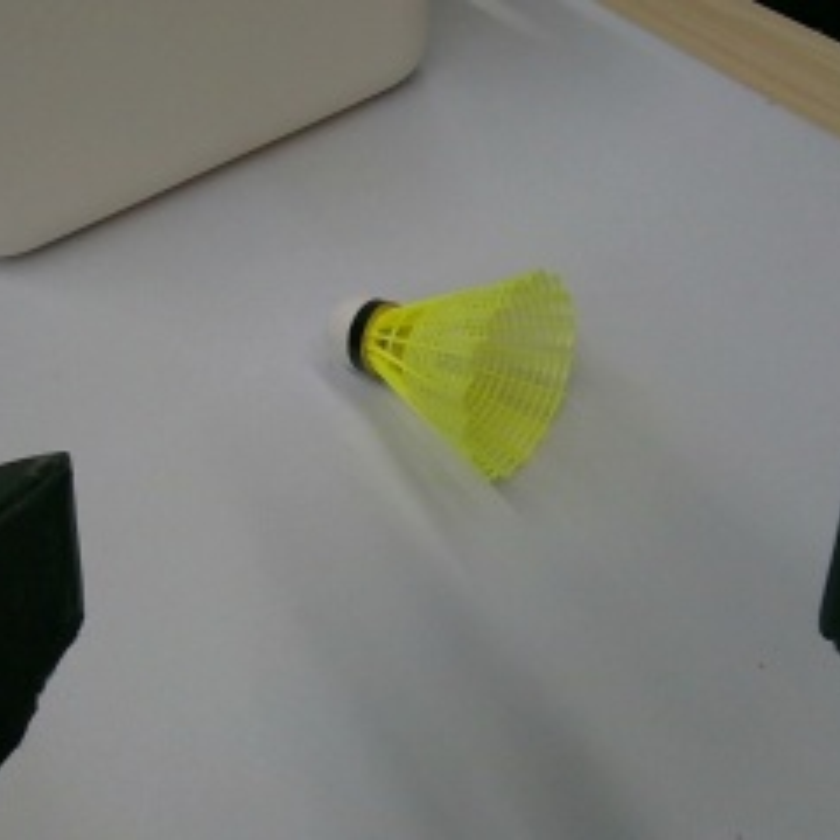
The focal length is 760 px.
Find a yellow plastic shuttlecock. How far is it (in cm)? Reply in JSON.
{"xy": [470, 351], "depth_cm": 21.2}
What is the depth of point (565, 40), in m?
0.382
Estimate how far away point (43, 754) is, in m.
0.211
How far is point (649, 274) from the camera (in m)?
0.292
